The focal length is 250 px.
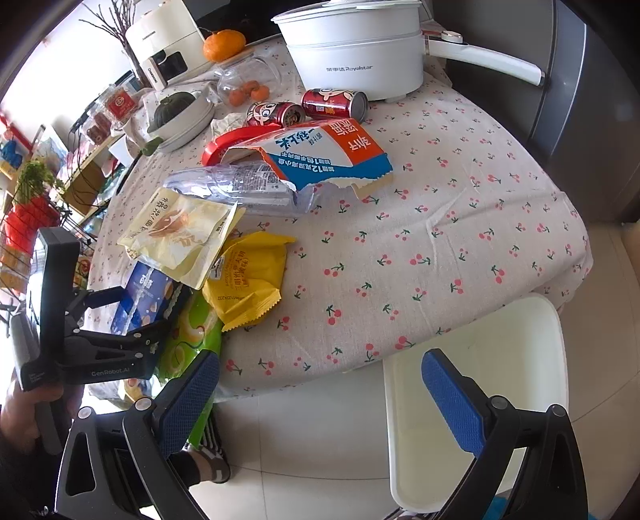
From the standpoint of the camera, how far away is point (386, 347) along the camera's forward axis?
0.184 meters

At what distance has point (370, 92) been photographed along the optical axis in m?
0.275

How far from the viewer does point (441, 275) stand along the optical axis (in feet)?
0.631

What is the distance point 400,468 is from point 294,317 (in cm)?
18.9

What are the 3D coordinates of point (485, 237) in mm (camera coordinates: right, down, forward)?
(154, -41, 192)

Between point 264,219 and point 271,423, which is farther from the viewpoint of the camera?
point 271,423

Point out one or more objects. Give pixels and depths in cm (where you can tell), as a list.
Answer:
- white electric pot [355,52]
- fridge [592,100]
- air fryer [164,48]
- torn milk carton [328,153]: 20.2 cm
- green squash [171,107]: 33.3 cm
- white bin [517,360]: 26.1 cm

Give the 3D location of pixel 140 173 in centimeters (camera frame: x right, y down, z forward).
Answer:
(-42.5, -25.2, 42.1)

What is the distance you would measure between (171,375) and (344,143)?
0.928 ft

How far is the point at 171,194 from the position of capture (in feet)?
0.809

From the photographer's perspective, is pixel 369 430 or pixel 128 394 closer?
pixel 128 394

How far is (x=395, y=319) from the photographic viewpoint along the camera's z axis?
189 millimetres

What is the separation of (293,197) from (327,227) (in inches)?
1.80

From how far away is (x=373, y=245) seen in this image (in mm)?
220

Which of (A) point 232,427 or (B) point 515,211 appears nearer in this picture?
(B) point 515,211

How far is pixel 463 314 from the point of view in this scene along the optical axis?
17.6 centimetres

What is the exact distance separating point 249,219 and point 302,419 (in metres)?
0.410

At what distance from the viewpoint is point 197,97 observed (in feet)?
1.203
